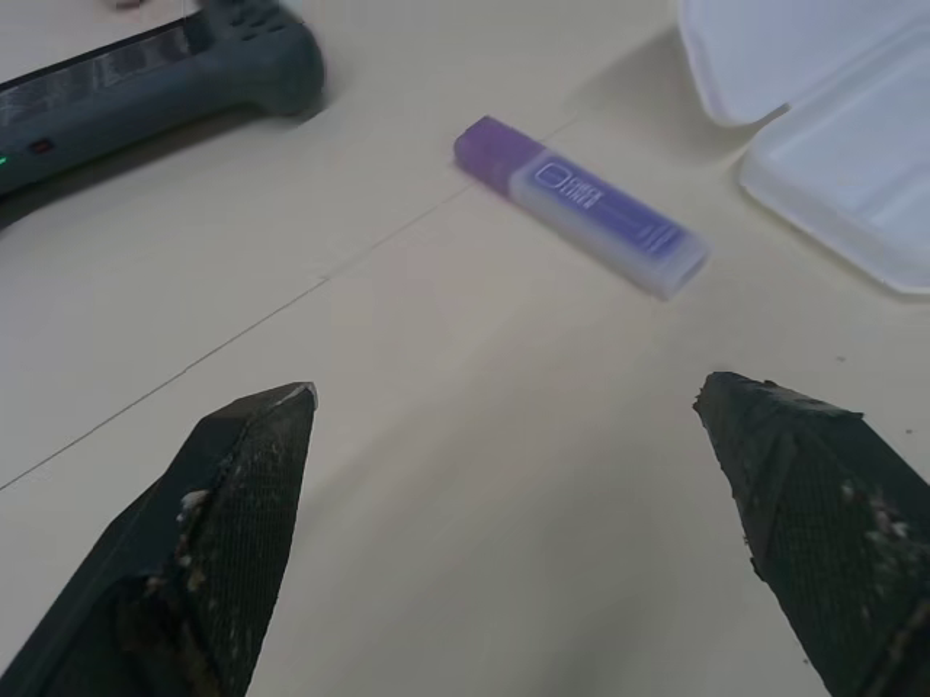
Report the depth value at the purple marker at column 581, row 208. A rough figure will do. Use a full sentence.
From the viewpoint of this photo, the purple marker at column 581, row 208 is 220 millimetres away.
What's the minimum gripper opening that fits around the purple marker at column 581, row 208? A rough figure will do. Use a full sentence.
To fit around the purple marker at column 581, row 208, the fingers should spread 26 millimetres.
